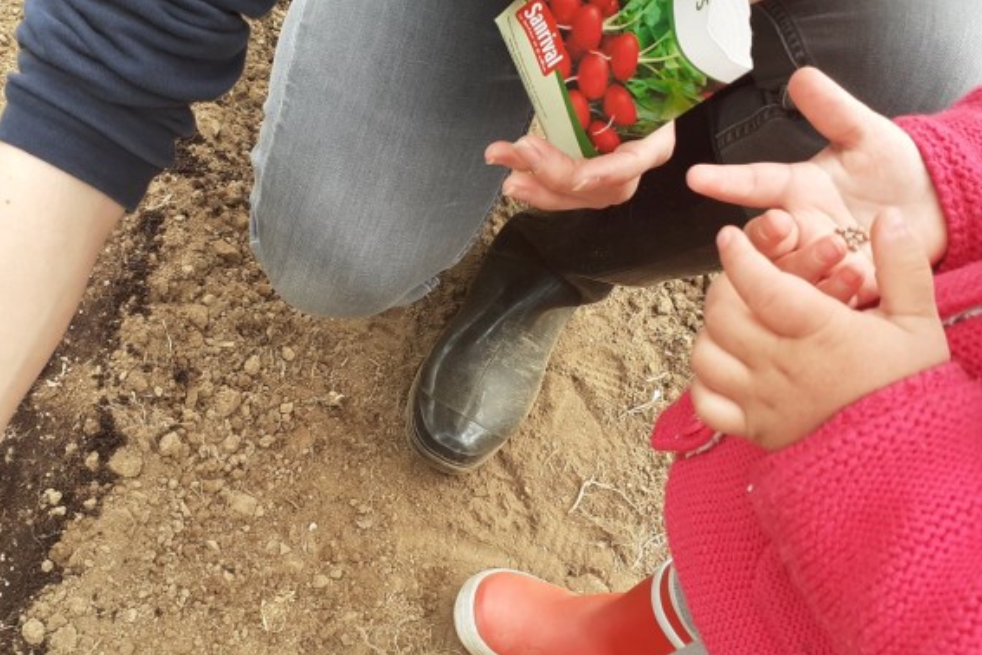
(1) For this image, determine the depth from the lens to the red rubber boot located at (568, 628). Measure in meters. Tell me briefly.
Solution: 0.807 meters or so.
